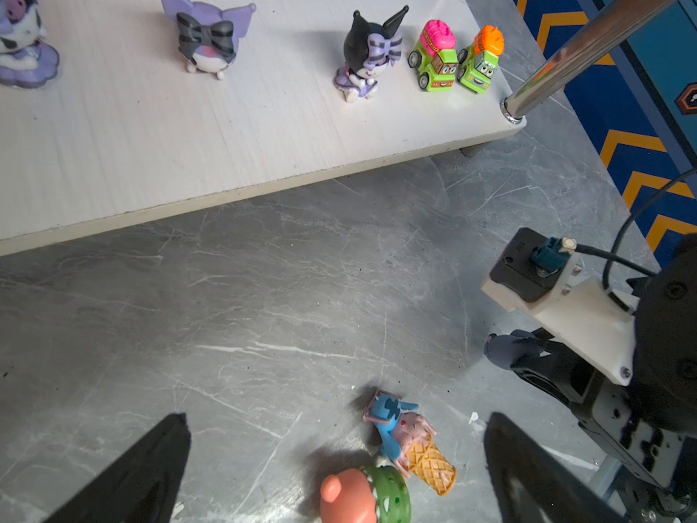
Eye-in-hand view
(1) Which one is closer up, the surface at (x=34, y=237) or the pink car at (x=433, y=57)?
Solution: The surface at (x=34, y=237).
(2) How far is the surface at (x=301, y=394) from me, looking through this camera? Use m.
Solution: 0.237 m.
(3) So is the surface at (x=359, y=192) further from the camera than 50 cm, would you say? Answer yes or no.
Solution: No.
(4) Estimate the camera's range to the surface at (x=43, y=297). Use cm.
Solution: 18.6 cm.
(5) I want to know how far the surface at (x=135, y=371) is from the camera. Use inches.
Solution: 7.7 in.
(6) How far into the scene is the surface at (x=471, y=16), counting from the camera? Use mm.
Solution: 359 mm.
